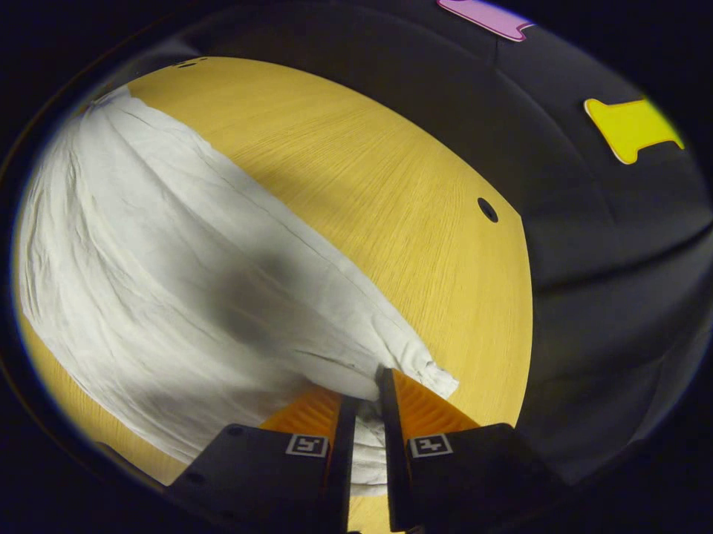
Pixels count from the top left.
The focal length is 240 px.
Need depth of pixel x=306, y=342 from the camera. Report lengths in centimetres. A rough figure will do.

That's 14 cm.

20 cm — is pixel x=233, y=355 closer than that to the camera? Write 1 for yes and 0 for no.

1

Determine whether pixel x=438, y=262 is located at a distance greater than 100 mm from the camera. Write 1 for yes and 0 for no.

1

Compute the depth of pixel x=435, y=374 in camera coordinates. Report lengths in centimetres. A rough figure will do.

It's about 17 cm away.

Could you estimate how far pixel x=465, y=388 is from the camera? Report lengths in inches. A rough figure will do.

Its depth is about 7 in.

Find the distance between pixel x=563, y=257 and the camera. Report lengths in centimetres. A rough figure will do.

It's roughly 43 cm from the lens.

